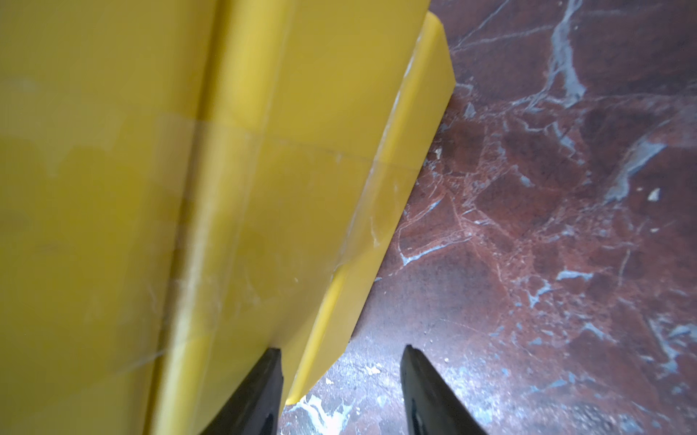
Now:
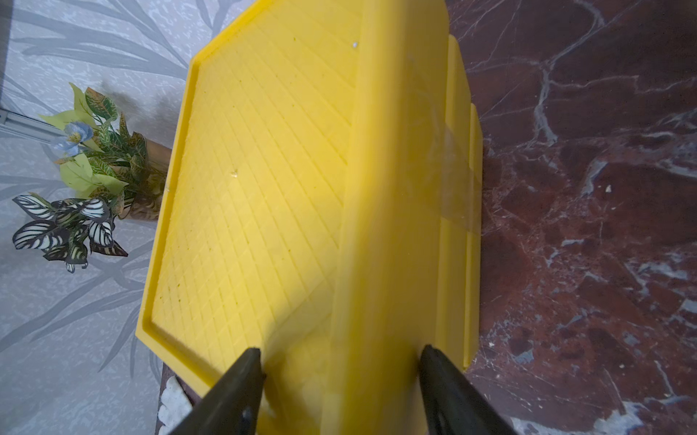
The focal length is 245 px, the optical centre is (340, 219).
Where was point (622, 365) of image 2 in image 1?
out of view
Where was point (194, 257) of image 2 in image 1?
out of view
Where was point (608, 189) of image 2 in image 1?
[653, 196]
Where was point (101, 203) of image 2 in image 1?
out of view
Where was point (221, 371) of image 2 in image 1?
out of view
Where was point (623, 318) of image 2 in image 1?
[627, 396]
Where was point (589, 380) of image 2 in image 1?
out of view
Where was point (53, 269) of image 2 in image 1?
out of view
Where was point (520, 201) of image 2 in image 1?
[505, 200]
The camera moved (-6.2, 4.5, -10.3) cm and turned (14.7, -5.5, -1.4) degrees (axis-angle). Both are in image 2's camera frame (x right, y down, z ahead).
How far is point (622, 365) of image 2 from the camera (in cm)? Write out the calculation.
In image 1: out of view, so can't triangulate
Depth by eye ≈ 18.5 cm
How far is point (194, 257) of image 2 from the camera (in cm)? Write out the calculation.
In image 1: out of view, so can't triangulate
Depth by eye ≈ 14.7 cm
